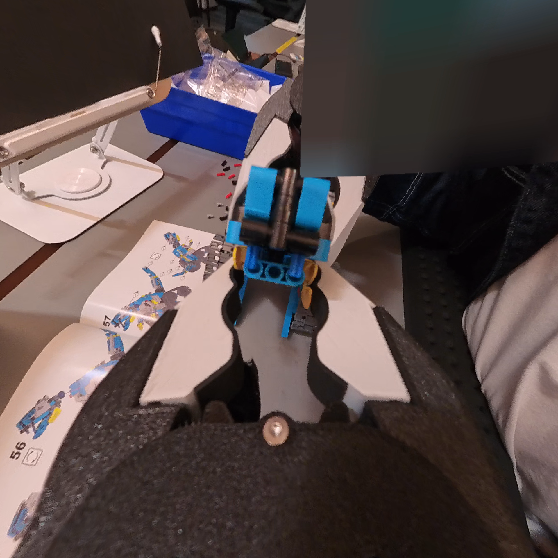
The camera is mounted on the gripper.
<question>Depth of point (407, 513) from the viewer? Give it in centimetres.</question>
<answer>about 4.1 cm</answer>
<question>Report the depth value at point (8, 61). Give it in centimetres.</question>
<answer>about 21.8 cm</answer>
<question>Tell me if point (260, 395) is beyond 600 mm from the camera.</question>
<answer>no</answer>
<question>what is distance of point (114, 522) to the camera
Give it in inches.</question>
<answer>about 1.6 in</answer>
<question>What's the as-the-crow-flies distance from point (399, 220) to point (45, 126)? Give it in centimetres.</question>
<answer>about 44.7 cm</answer>
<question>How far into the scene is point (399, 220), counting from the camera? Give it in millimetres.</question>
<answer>about 363 mm</answer>
